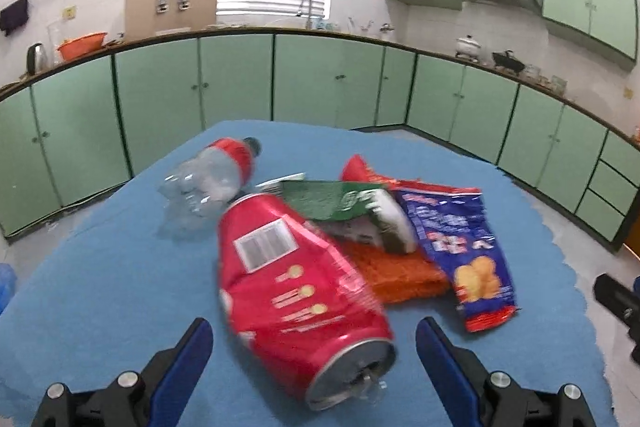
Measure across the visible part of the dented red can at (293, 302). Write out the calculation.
Real size ≈ 6.0 cm
Edge pixels: (246, 346), (345, 256)
Size in the image = √((345 - 246)² + (346 - 256)²) = 134 px
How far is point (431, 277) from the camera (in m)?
0.19
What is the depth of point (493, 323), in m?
0.17
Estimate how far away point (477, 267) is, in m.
0.19
